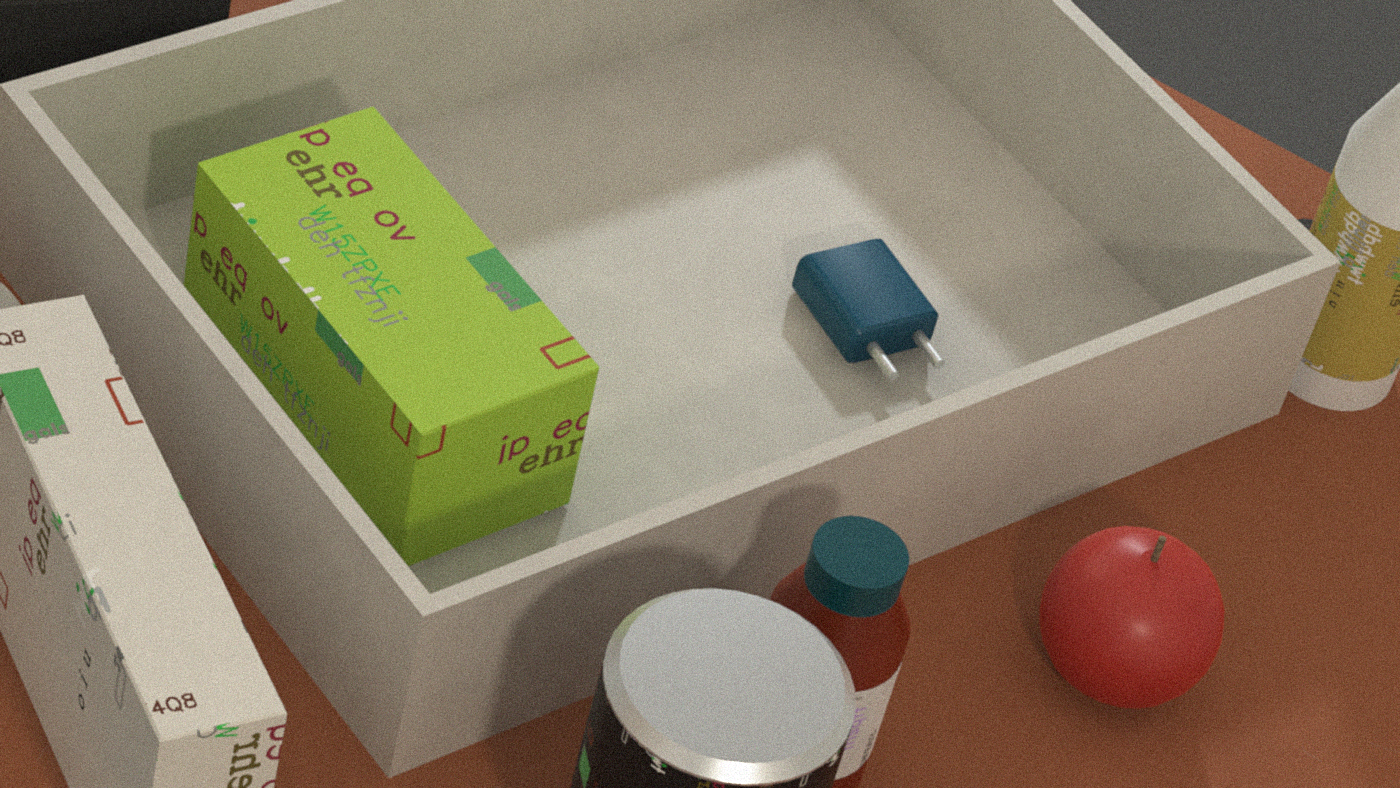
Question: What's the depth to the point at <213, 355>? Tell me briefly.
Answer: About 1.27 m from the camera.

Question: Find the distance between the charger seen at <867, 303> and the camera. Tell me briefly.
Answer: 1.42 m from the camera.

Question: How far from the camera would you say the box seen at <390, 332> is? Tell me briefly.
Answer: 1.30 m from the camera.

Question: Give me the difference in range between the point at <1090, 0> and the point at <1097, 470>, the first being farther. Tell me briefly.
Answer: Depth difference is 1.65 m.

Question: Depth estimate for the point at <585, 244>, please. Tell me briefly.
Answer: The depth is 1.44 m.

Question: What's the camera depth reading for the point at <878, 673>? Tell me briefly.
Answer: 1.24 m from the camera.

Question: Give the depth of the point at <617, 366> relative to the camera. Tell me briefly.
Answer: Depth: 1.40 m.

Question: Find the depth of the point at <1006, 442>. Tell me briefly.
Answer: Approximately 1.35 m.

